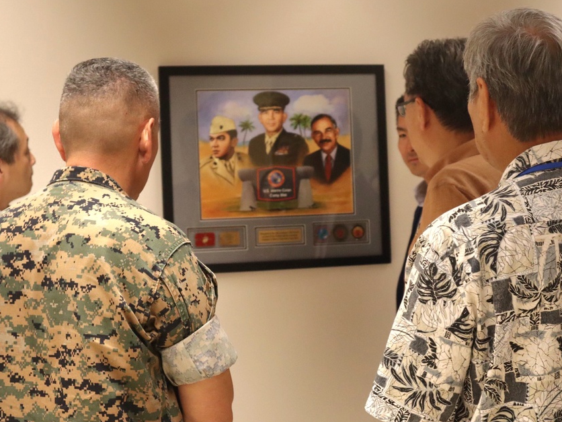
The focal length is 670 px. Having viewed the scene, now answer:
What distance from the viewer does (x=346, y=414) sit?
10.1ft

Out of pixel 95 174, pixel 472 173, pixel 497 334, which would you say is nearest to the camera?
pixel 497 334

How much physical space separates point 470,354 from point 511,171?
0.33m

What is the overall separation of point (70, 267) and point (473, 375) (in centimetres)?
78

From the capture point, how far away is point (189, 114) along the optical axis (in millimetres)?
2909

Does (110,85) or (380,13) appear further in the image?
(380,13)

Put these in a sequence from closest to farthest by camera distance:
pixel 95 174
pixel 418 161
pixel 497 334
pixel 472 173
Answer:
pixel 497 334 < pixel 95 174 < pixel 472 173 < pixel 418 161

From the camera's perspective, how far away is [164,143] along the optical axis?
289 centimetres

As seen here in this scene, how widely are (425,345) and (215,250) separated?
1.84 metres

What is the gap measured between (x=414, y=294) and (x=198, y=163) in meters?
1.85

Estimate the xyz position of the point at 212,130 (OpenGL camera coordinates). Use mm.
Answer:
(-300, 352, -2927)

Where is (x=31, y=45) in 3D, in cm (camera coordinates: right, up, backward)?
(-104, 69, -279)

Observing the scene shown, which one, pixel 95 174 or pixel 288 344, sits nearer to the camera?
pixel 95 174

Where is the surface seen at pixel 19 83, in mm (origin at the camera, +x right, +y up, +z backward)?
(-1087, 530, -2782)

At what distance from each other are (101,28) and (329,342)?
1707mm

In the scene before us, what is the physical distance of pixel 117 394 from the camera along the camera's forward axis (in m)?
1.31

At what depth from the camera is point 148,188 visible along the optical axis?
2.90 meters

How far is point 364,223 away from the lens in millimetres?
3083

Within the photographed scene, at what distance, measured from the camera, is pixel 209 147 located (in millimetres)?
2922

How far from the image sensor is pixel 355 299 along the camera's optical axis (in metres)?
3.09

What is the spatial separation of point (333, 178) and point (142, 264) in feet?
5.97

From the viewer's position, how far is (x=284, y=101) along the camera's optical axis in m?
2.99

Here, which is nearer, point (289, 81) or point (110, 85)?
point (110, 85)
